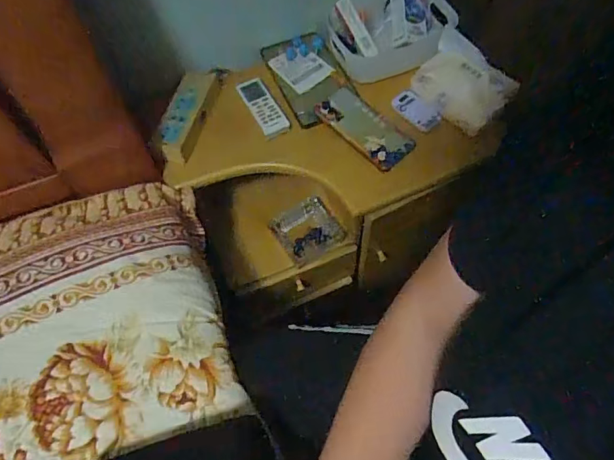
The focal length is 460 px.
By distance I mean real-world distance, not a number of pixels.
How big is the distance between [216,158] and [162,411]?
41.4 centimetres

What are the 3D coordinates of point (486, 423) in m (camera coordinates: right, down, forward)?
(0.102, 0.110, 0.262)

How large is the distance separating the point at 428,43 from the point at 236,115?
0.360 m

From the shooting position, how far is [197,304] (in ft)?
1.937

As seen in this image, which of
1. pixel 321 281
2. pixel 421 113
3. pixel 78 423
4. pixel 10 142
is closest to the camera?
pixel 78 423

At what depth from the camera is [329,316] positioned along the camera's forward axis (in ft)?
3.161

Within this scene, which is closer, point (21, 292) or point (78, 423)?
point (78, 423)

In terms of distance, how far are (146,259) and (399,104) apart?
0.477 metres

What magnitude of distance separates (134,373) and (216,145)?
39.4 cm

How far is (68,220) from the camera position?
64.3 centimetres

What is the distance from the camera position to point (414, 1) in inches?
31.03

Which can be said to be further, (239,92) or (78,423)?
(239,92)

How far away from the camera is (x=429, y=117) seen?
0.763 m

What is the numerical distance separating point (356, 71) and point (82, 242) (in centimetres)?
52.5

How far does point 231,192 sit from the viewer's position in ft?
2.683

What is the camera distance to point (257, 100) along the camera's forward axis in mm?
762

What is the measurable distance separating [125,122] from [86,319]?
0.975ft

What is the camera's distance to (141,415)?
52.5cm

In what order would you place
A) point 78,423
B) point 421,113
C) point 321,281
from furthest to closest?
1. point 321,281
2. point 421,113
3. point 78,423

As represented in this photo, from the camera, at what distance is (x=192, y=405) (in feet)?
1.738

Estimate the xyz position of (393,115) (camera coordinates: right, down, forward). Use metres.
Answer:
(0.145, -0.190, 0.766)

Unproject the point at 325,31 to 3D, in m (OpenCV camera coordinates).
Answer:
(0.034, -0.368, 0.850)

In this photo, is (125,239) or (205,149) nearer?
(125,239)
